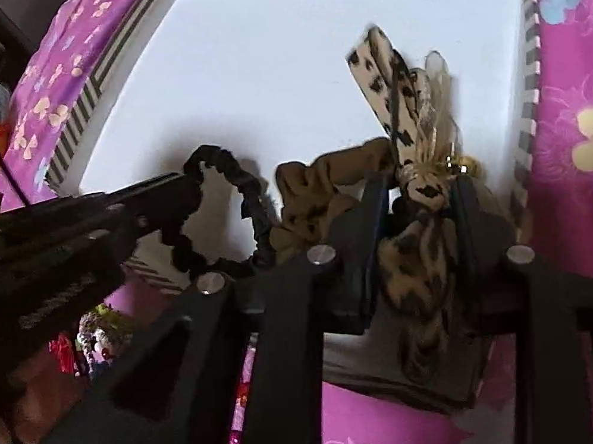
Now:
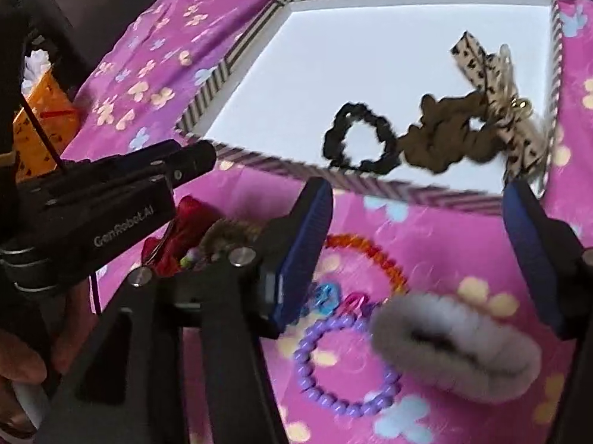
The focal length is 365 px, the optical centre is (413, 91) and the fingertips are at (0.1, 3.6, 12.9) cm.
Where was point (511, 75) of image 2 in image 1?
[448, 104]
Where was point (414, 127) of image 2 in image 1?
[276, 214]
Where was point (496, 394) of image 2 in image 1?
out of view
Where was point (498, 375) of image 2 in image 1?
out of view
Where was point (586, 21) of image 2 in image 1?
out of view
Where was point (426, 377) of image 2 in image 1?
out of view
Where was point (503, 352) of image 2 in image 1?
out of view
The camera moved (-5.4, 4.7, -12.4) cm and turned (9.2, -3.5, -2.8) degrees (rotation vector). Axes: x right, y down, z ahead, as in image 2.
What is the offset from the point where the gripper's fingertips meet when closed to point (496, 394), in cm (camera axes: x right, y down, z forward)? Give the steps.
Match in image 1: out of view, so can't triangulate
Depth ≈ 11.7 cm
Right of the camera ≈ 3.7 cm
Down from the camera ≈ 13.5 cm
Offset = (right, down, depth) - fingertips = (3.7, 13.5, 11.7) - (0.1, 3.6, 12.9) = (3.6, 9.9, -1.2) cm
Between the fingers? no
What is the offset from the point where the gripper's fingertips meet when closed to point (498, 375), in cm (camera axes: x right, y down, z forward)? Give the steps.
Match in image 1: out of view, so can't triangulate
Depth ≈ 12.2 cm
Right of the camera ≈ 3.7 cm
Down from the camera ≈ 12.6 cm
Offset = (right, down, depth) - fingertips = (3.7, 12.6, 12.2) - (0.1, 3.6, 12.9) = (3.6, 9.0, -0.7) cm
Between the fingers? no
